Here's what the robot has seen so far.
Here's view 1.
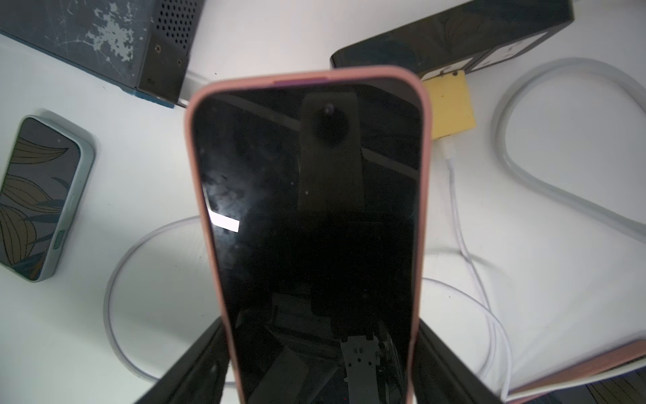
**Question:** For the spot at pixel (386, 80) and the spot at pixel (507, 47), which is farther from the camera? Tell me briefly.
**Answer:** the spot at pixel (507, 47)

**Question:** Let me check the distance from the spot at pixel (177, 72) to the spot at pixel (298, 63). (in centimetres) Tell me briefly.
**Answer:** Approximately 11.0 cm.

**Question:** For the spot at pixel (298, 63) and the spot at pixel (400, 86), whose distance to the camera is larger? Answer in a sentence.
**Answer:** The spot at pixel (298, 63) is further.

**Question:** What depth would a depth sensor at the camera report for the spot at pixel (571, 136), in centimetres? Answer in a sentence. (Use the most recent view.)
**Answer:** The spot at pixel (571, 136) sits about 19.4 cm away.

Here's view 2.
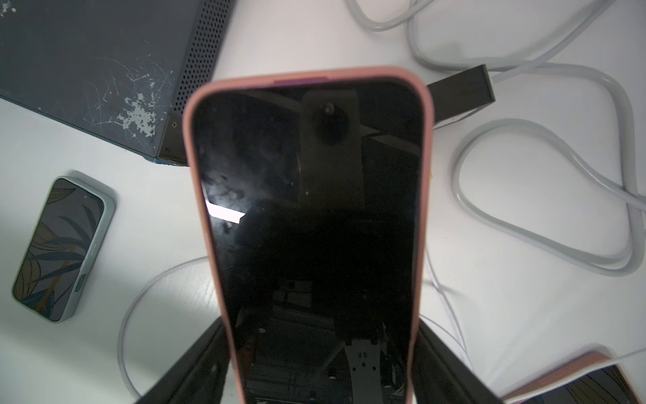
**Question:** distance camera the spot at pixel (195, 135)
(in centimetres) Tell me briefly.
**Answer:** Close to 7.1 cm.

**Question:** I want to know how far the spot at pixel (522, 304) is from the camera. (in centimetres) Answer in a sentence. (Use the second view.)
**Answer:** I'd estimate 23.6 cm.

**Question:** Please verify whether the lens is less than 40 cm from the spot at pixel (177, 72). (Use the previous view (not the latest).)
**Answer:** yes

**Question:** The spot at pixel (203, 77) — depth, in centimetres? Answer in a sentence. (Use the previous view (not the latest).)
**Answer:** The camera is 21.4 cm from the spot at pixel (203, 77).

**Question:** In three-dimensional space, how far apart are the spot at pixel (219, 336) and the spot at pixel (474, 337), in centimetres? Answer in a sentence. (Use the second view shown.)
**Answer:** The distance is about 27.0 cm.

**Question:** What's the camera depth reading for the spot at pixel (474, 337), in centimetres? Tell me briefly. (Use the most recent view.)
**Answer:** Around 23.9 cm.

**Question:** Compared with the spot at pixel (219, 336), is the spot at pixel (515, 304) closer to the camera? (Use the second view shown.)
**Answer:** no

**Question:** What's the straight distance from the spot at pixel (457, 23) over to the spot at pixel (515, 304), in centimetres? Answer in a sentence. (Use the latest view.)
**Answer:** My estimate is 28.3 cm.

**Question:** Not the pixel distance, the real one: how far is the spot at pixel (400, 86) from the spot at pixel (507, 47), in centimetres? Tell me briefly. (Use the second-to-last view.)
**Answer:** 16.6 cm

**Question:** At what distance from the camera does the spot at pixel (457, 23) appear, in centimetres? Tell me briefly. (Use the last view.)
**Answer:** Looks like 24.0 cm.

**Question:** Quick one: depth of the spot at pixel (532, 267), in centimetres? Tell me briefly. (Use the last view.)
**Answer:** About 23.6 cm.

